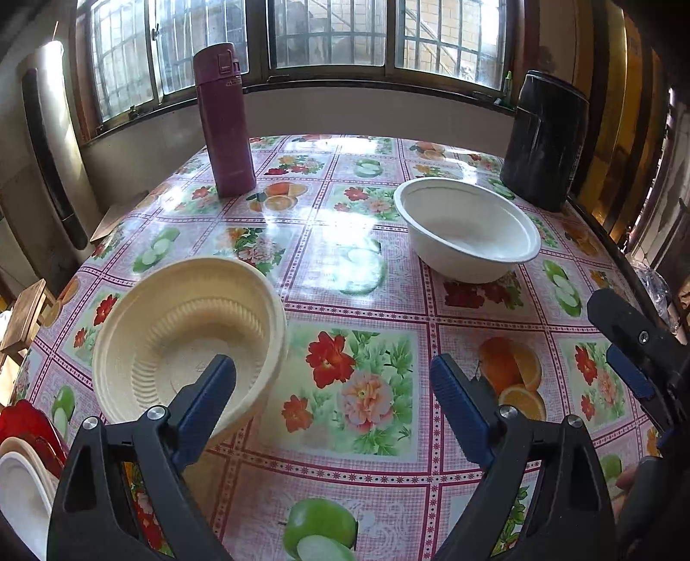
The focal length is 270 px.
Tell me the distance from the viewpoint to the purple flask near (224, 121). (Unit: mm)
about 283 mm
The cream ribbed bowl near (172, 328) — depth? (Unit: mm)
about 191 mm
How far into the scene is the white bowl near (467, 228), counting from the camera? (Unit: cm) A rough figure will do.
about 27 cm
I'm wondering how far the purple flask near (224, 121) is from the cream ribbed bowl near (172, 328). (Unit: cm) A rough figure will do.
about 27 cm
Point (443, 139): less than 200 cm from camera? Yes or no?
yes
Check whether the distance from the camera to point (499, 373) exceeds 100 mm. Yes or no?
yes
